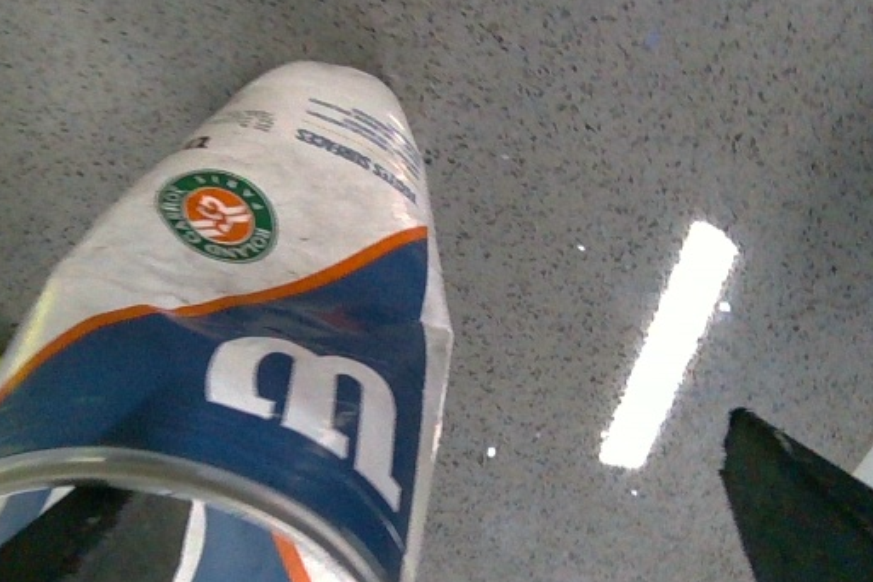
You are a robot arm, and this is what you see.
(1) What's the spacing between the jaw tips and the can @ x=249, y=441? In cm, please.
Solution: 3.1 cm
